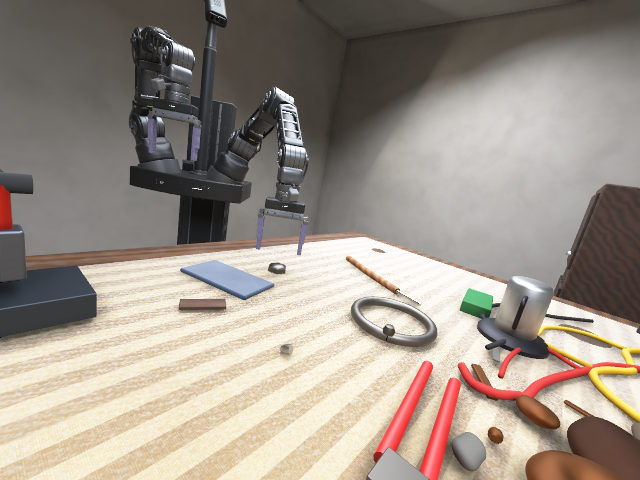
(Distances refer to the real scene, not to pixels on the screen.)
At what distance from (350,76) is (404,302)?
11.254 ft

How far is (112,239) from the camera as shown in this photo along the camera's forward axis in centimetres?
226.2

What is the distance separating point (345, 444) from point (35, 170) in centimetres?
244.5

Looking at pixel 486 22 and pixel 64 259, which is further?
pixel 486 22

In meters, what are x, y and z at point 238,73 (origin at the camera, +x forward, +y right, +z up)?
(2.627, -0.734, 1.500)

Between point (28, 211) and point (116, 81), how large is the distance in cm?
103.0

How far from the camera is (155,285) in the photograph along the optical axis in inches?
26.00

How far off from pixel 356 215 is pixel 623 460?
129.01 inches

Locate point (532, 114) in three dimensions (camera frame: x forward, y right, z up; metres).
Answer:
(2.403, 1.752, 1.034)

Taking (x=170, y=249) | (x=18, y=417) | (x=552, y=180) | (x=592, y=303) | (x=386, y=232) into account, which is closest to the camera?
(x=18, y=417)

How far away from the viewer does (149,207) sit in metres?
2.394

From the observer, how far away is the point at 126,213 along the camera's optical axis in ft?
7.487

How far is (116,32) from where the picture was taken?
193.4 centimetres

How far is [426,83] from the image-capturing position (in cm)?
293.6

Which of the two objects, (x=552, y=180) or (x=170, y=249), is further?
(x=552, y=180)

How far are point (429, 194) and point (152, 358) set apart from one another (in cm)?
296.4

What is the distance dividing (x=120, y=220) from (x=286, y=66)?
2.143 meters

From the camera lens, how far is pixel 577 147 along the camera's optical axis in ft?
7.343

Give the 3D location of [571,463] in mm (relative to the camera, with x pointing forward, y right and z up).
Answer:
(330, 285, -253)

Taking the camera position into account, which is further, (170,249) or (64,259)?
(170,249)

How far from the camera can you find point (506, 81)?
250.4cm

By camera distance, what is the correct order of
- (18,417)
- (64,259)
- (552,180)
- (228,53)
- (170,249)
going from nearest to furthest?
(18,417), (64,259), (170,249), (552,180), (228,53)

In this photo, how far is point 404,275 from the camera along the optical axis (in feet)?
3.529
